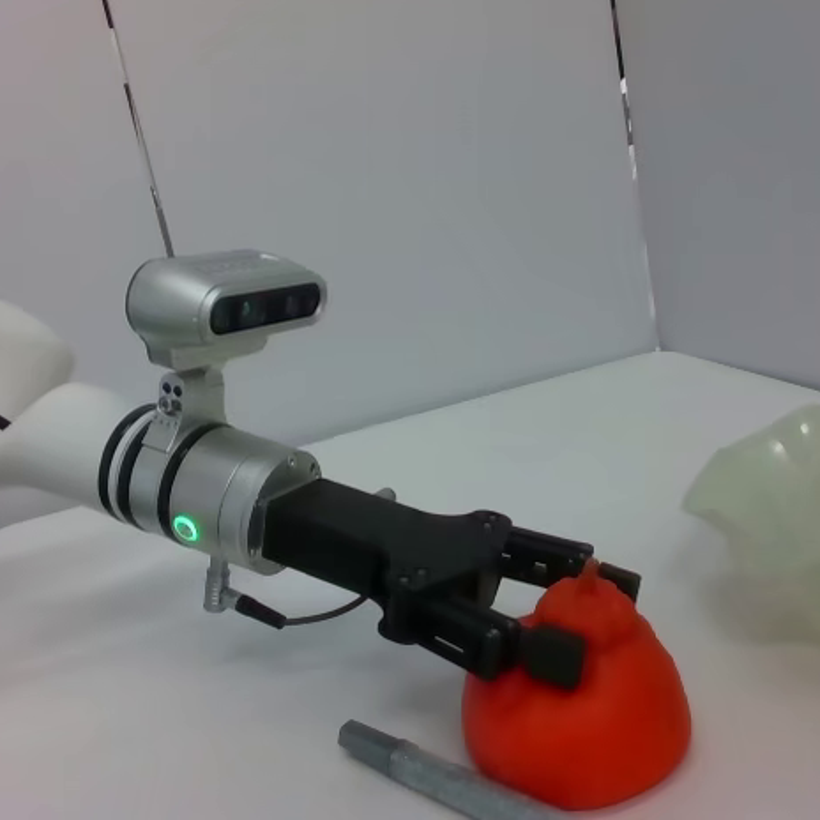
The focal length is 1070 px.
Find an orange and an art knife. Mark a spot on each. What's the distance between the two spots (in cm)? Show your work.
Orange: pixel (578, 716), depth ≈ 37.2 cm
Art knife: pixel (419, 773), depth ≈ 40.2 cm
Offset across the image ≈ 6.3 cm
Depth offset = 40.2 − 37.2 = 3.0 cm
Distance = √(offset across the image² + depth offset²) = √(6.3² + 3.0²) = 7.0 cm
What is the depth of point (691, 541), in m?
0.57
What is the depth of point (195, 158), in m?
0.81
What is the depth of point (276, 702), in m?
0.49
